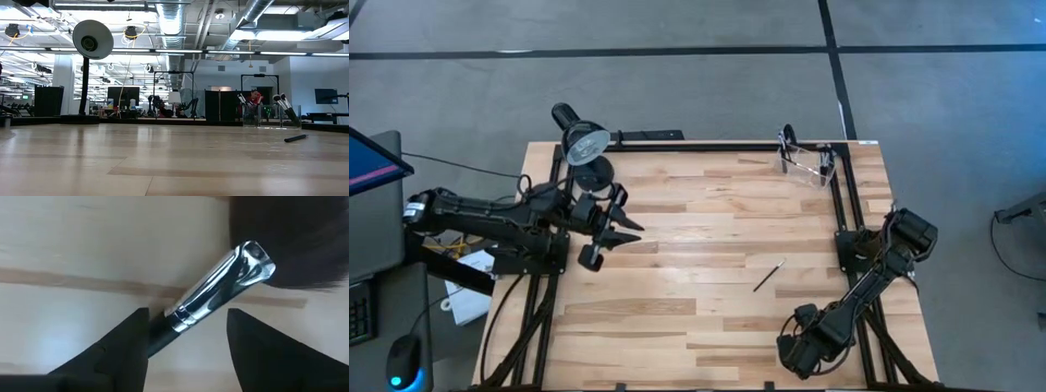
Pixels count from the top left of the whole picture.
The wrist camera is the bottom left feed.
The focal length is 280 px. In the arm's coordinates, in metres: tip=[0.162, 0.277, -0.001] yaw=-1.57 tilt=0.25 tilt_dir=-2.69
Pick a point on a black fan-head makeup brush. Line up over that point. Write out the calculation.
Black fan-head makeup brush: pixel (296, 217)
Where the gripper would land: (186, 310)
Error right in the picture ≈ 0.041 m
Error up in the picture ≈ 0.036 m
Picture right, in the arm's axes = (cos(yaw), sin(yaw)) = (cos(-1.57), sin(-1.57)) = (0.001, -1.000)
Picture up, in the arm's axes = (-sin(yaw), cos(yaw)) = (1.000, 0.001)
Move = error right × picture right + error up × picture up = 0.041 × (0.001, -1.000) + 0.036 × (1.000, 0.001) = (0.036, -0.041) m
New position = tip + move = (0.162, 0.277) + (0.036, -0.041) = (0.198, 0.236) m
Length of the move = √(0.036² + (-0.041)²) = 0.055 m
Lined up to begin with (within 0.02 m)? 0.055 ≥ 0.02, so no
